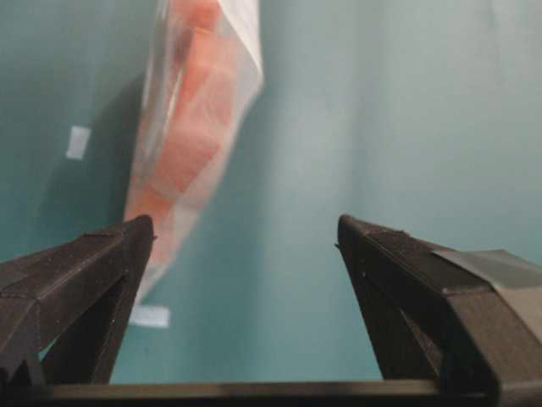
real distance the spot at [389, 196] to the bag @ [190, 127] = 15.6 cm.
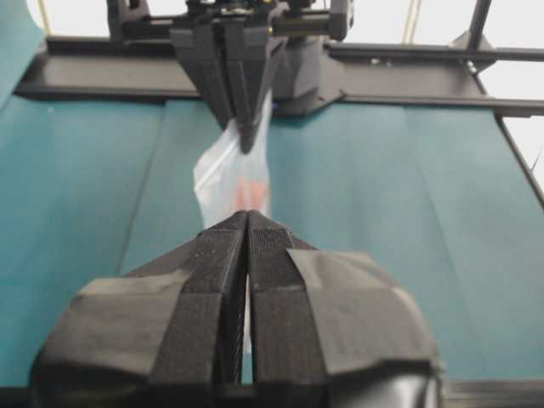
real distance the spot at [82, 165] to the spot at [76, 353] = 63.5 cm.
